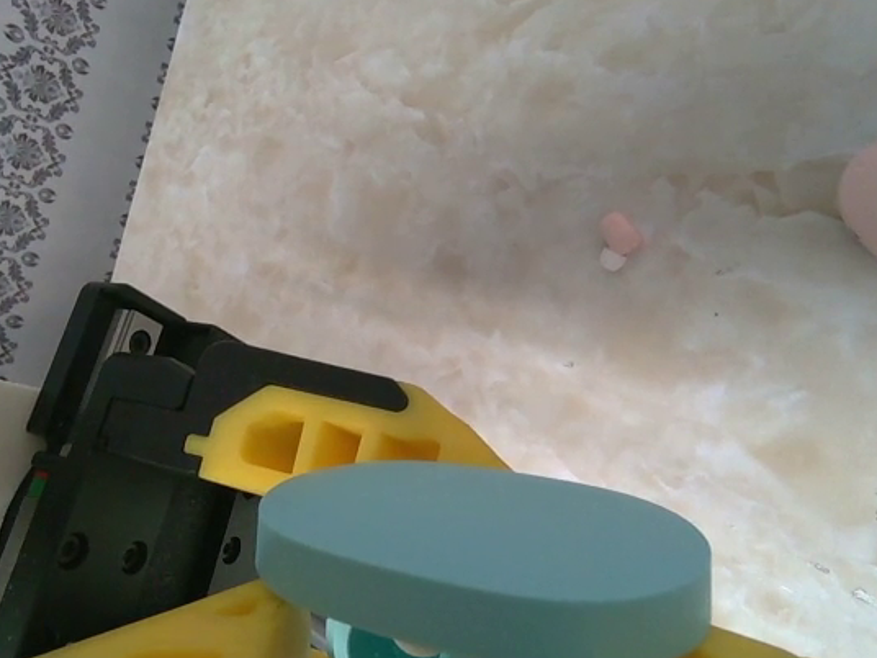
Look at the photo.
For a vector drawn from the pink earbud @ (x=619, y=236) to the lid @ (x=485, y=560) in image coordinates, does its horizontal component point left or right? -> left
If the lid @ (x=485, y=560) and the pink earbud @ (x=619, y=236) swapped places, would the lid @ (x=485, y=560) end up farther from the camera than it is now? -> yes
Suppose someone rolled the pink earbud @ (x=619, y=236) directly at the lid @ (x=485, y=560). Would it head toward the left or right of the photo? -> left
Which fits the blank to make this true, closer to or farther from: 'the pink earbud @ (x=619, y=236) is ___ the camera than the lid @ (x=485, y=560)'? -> farther from
